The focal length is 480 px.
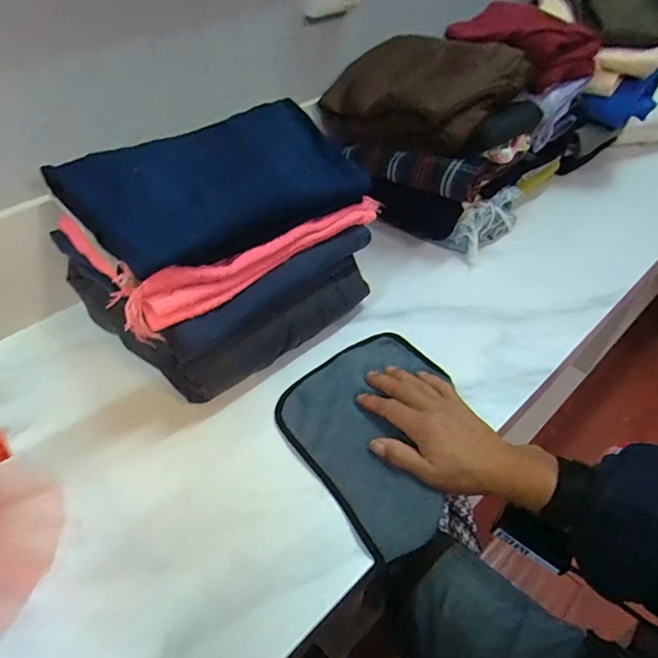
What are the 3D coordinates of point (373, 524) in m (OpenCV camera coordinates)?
(0.040, 0.179, 0.431)

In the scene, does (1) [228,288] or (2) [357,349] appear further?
(2) [357,349]

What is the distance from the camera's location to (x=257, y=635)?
0.374 m

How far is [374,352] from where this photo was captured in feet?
1.879

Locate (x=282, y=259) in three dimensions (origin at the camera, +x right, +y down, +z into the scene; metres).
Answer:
(-0.049, -0.073, 0.507)

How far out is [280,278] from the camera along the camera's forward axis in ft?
1.694

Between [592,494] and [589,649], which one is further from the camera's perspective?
[589,649]

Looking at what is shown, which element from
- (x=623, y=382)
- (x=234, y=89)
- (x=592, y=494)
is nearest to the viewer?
(x=592, y=494)

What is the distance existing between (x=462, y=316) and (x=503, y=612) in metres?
0.371

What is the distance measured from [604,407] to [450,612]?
1134mm

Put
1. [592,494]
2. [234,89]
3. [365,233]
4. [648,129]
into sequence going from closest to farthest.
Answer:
[592,494] → [365,233] → [234,89] → [648,129]

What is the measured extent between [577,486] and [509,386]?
155 mm

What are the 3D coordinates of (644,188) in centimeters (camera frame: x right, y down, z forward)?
(68.9, -30.7, 106.7)

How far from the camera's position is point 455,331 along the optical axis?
2.015ft

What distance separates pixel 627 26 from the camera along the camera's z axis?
0.870 metres

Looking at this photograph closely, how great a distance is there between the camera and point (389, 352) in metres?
0.576

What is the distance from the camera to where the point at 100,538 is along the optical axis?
16.57 inches

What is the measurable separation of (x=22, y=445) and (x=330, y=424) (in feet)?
1.048

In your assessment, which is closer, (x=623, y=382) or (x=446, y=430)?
(x=446, y=430)

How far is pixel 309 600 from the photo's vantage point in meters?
0.395

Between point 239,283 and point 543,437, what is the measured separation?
1350 mm

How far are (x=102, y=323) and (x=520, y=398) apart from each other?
50.2 cm

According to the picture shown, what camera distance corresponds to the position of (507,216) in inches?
28.34
